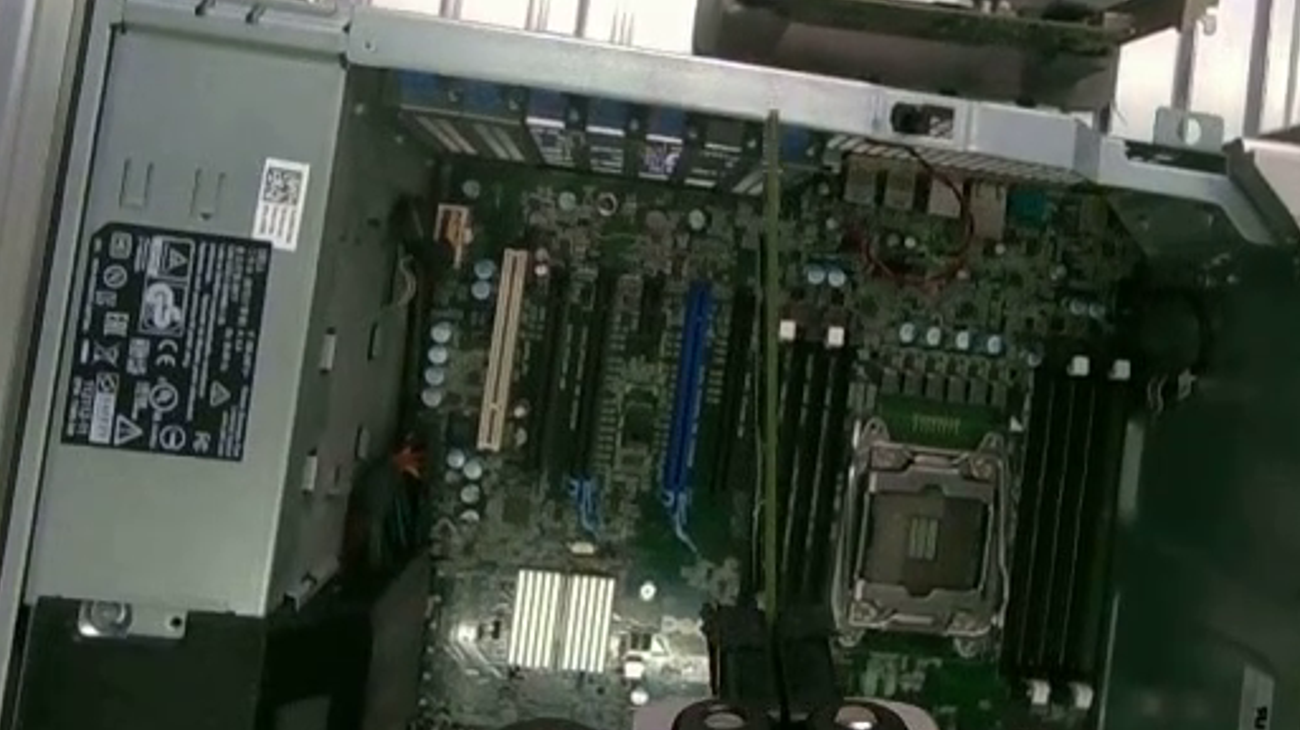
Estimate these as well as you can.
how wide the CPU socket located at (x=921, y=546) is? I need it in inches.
3.1 inches.

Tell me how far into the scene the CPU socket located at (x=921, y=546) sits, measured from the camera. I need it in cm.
45.2 centimeters.

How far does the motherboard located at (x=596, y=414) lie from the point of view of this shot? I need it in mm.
441 millimeters.

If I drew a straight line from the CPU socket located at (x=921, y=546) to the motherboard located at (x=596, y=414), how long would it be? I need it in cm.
15.9 centimeters.

